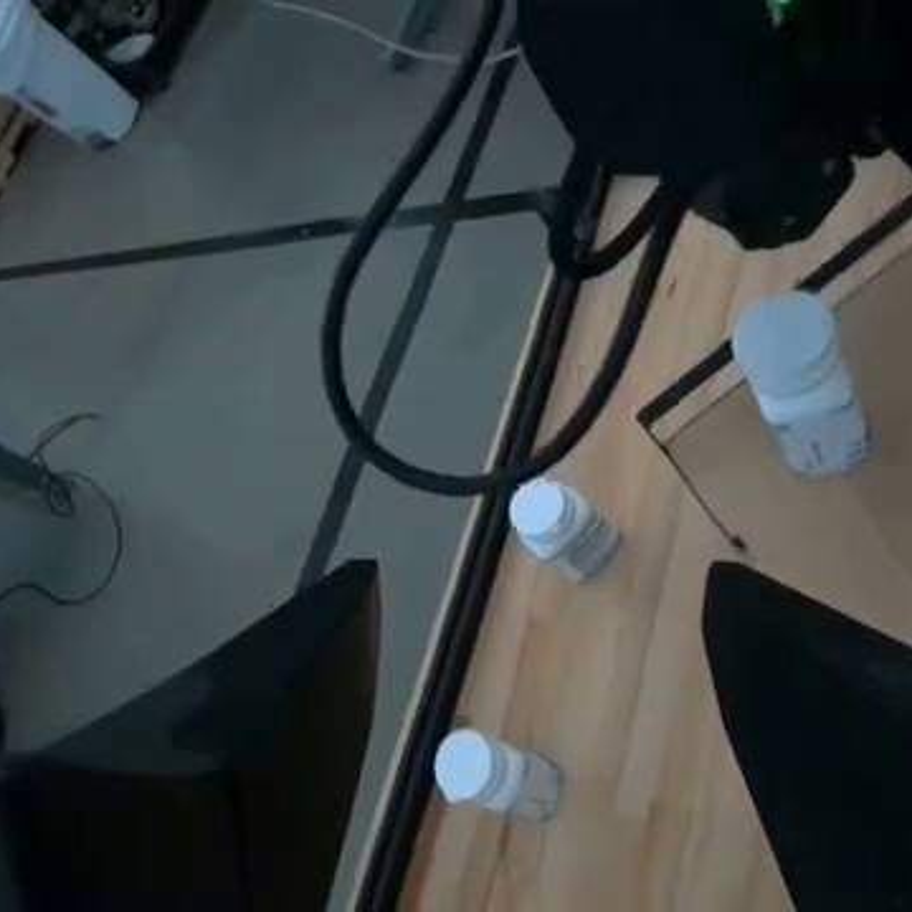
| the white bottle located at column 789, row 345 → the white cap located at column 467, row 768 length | 30 centimeters |
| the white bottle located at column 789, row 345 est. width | 3 centimeters |
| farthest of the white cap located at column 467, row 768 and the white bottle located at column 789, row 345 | The white cap |
